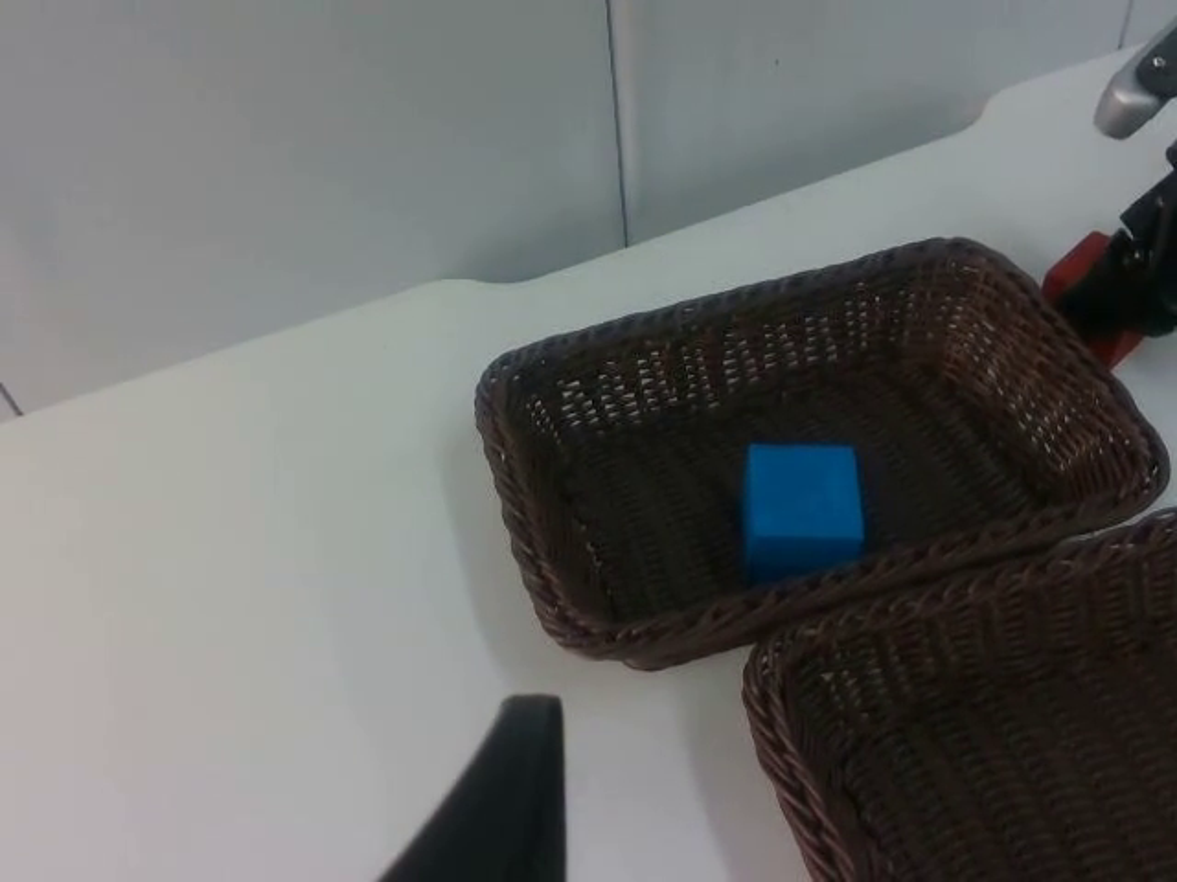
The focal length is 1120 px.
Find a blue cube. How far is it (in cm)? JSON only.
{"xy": [802, 500], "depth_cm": 51.0}
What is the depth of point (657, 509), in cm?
57.6
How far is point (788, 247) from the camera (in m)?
0.726
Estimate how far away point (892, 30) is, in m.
0.746
